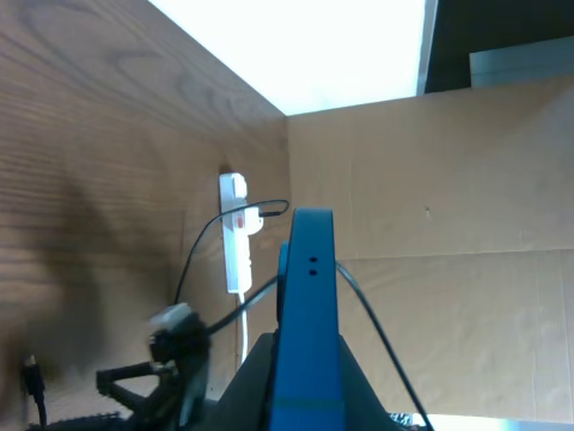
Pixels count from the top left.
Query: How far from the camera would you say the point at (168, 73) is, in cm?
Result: Depth: 54.8cm.
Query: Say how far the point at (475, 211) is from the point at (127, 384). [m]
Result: It's about 0.838m.
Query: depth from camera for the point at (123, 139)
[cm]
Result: The camera is 45.1cm from the point at (123, 139).
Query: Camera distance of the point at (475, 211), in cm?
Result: Maybe 92.3cm.
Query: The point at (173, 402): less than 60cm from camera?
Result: yep
